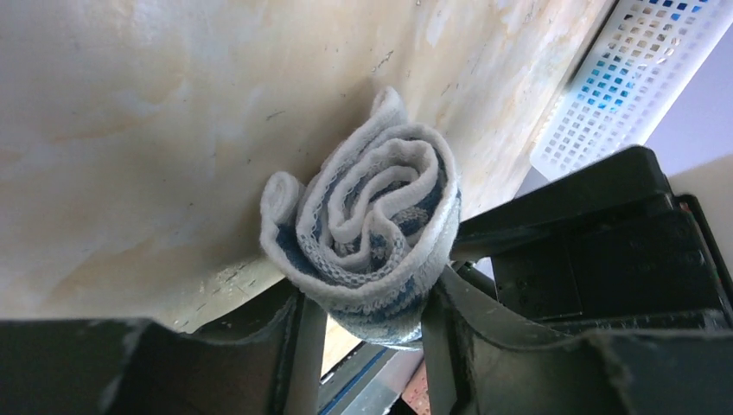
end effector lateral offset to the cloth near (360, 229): Left: 4mm.
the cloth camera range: 106mm.
